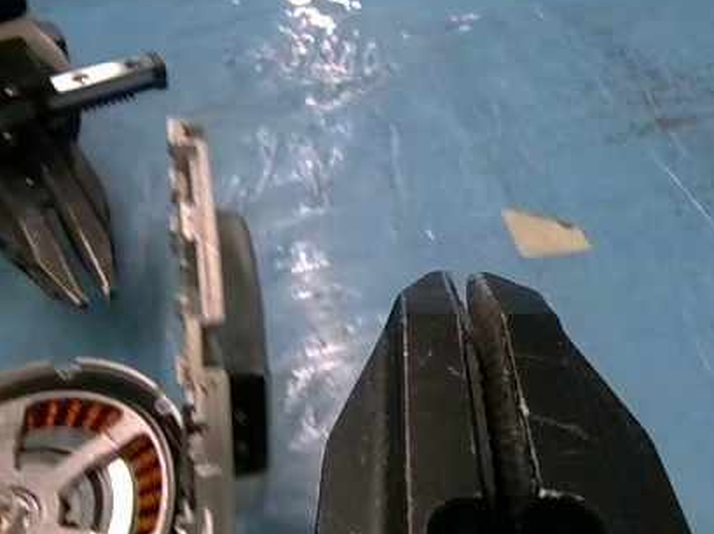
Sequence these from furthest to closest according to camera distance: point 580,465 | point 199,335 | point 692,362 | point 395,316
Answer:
point 692,362, point 199,335, point 395,316, point 580,465

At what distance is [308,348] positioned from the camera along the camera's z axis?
236 millimetres

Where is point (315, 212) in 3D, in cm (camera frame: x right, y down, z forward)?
(-1.7, -2.3, 28.7)

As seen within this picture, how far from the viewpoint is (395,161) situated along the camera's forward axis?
30.4 centimetres

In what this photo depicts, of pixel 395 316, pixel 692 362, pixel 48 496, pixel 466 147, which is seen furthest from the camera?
pixel 466 147

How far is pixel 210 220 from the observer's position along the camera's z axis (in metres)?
0.137

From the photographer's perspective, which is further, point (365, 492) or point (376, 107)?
point (376, 107)

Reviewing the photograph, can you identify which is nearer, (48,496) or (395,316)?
(395,316)

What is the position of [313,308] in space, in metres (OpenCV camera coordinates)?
(-0.015, 0.015, 0.249)

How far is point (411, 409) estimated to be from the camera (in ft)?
0.224

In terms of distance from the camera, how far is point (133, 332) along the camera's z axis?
0.252 metres

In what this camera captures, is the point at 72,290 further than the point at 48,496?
Yes

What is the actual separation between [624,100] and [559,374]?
10.91 inches

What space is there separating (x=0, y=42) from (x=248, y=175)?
11.2cm

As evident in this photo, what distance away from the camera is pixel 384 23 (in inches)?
15.71

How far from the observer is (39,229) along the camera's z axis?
0.710 feet

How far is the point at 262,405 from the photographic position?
0.139 metres

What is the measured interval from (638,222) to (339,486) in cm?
22.2

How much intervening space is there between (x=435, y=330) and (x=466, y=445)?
0.056 ft

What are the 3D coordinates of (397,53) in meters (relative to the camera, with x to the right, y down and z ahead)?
(0.022, -0.117, 0.372)

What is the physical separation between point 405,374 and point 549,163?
0.237 m

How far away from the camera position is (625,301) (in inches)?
9.07
